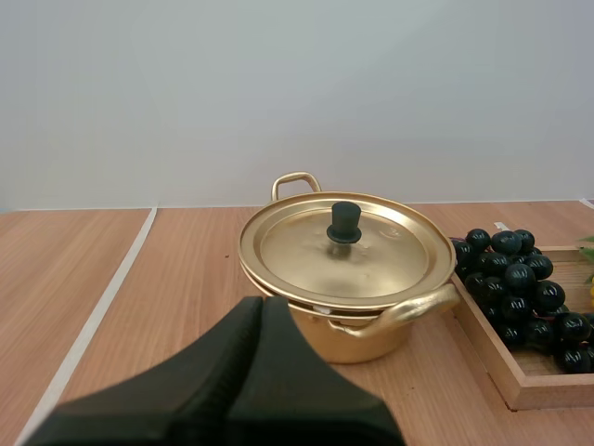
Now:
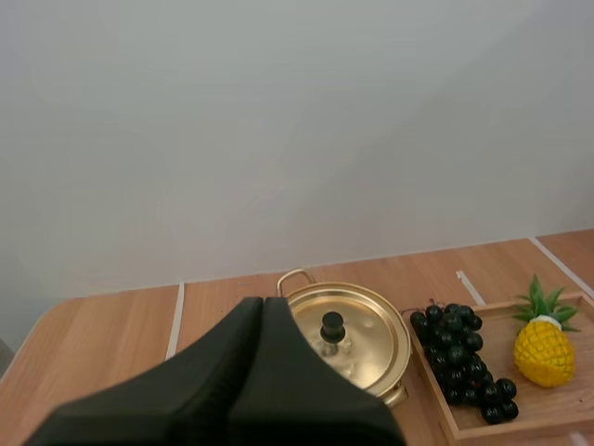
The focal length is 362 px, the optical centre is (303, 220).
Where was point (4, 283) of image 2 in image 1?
out of view
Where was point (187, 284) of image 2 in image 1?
[160, 209]
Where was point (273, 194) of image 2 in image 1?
[279, 92]
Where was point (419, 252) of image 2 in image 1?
[448, 202]
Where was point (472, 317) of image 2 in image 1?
[532, 247]
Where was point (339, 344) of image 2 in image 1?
[352, 245]
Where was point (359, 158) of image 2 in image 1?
[389, 55]
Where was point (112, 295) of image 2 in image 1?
[67, 212]
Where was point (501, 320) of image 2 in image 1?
[560, 267]
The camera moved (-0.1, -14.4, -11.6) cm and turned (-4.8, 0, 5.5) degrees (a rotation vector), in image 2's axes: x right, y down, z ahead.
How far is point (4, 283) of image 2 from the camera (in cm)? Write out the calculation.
Same point in image 1: out of view, so can't triangulate
Depth by eye ~ 55.3 cm
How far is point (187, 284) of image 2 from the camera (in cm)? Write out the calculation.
Same point in image 1: (160, 209)
Lens distortion: small
Corrected for the turn = (160, 209) rotated by (4.8, 0, -5.5) degrees = (158, 192)
Shift in y = 192 - 284 = -92 px
Pixels from centre = 192 - 220 = -28 px
Depth = (focal length * move down - pixels from centre * move ahead) / shift = (362 * (-14.4) - (-28) * (-11.6)) / (-92) = (-5212.8 - 324.8) / (-92) = -5537.6 / (-92) = 60.2 cm
